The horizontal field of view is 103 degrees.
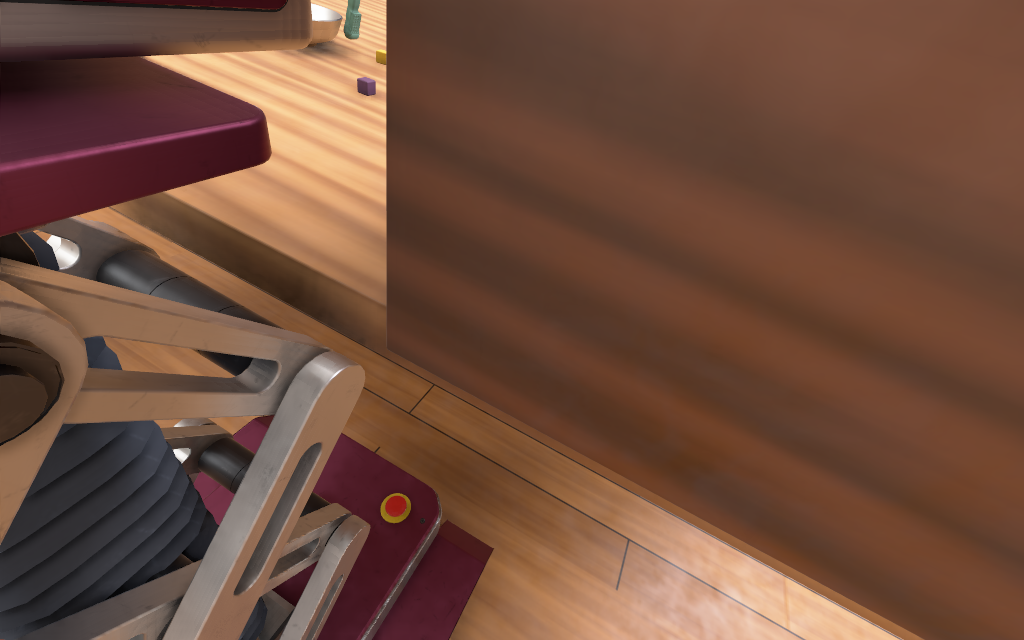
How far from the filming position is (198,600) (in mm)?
252

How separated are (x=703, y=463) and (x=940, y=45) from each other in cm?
15.1

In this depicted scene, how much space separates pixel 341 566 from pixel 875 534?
18.03 inches

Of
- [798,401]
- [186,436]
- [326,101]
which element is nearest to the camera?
[798,401]

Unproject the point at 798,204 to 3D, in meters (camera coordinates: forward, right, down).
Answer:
(0.112, 0.078, -0.031)

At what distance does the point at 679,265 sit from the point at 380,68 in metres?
0.720

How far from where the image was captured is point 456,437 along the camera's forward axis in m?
1.082

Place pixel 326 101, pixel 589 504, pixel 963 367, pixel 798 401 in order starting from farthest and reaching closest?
pixel 589 504, pixel 326 101, pixel 798 401, pixel 963 367

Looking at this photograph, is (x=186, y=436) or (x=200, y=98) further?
(x=186, y=436)

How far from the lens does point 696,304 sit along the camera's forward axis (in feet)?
0.459

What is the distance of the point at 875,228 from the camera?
0.107 m

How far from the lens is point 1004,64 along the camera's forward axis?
84 millimetres

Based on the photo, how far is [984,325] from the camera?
4.27 inches

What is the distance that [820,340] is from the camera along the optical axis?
0.422 ft

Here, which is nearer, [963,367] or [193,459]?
[963,367]

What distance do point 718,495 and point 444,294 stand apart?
0.154 meters

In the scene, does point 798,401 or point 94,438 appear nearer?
point 798,401

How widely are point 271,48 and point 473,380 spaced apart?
6.51 inches

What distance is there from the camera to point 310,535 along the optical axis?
1.291 ft

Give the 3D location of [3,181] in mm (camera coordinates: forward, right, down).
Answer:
(86, -106, -29)

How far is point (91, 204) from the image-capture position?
3.96 inches

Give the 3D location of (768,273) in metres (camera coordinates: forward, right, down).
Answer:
(0.125, 0.078, -0.014)
